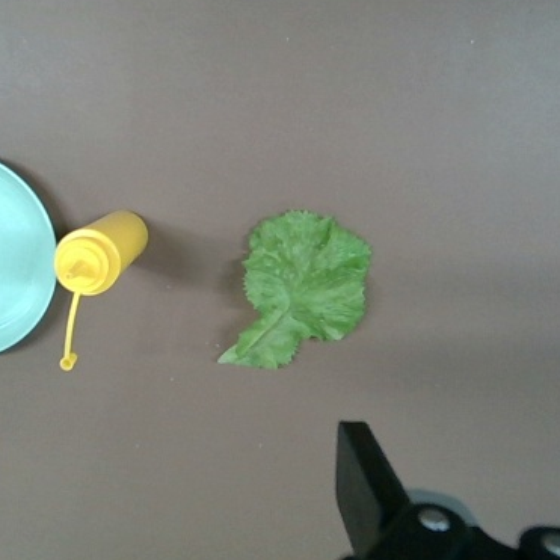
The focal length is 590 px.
1. Which way should the gripper move sideways to bump into the lettuce leaf located at [299, 284], left or right, from the camera's view?
right
2. If the image were flipped top-to-bottom, would the lettuce leaf located at [299, 284] lie to the left or right of the mustard bottle located at [101, 255]?
right
3. Which side of the photo is the mustard bottle located at [101, 255] on, right or left?
left
